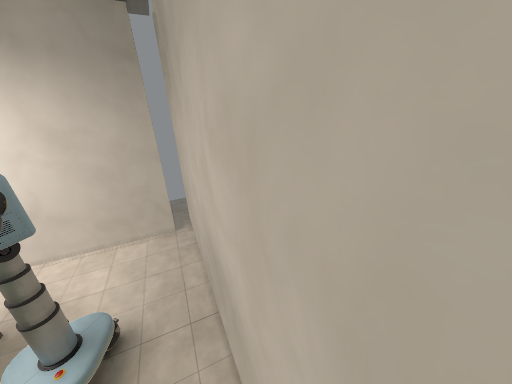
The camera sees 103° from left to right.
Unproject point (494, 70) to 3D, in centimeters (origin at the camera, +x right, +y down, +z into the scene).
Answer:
(11.7, -5.9, 10.0)

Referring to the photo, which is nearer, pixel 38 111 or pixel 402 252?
pixel 402 252

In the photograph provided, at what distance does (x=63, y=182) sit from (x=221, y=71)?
258.3cm

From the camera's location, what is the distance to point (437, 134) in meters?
0.13

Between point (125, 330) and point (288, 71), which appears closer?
point (288, 71)

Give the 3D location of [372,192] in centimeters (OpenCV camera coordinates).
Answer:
(9.9, 0.0, 17.4)

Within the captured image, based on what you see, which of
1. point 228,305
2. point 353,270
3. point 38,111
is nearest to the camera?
point 353,270

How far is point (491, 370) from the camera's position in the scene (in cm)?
12.3

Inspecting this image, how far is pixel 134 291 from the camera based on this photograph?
1.90 m

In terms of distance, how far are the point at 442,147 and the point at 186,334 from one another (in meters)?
1.86

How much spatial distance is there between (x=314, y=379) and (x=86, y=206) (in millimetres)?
2823

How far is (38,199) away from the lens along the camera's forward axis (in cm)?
212.0

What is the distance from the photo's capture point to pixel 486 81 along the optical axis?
0.10 metres

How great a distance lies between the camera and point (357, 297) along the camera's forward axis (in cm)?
21.4

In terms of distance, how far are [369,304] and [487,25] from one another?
21.7cm

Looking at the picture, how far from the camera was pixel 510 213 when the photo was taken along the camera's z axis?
104 mm

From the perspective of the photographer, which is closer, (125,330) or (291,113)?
(291,113)

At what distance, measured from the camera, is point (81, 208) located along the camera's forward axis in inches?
90.59

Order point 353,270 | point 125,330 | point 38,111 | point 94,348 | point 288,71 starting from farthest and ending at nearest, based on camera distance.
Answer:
1. point 38,111
2. point 125,330
3. point 94,348
4. point 288,71
5. point 353,270

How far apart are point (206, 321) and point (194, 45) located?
176.5 centimetres

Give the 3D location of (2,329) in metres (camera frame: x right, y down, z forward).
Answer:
(-1.991, 1.080, 1.608)

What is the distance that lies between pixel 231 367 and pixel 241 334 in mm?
637

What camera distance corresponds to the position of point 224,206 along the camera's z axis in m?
0.72
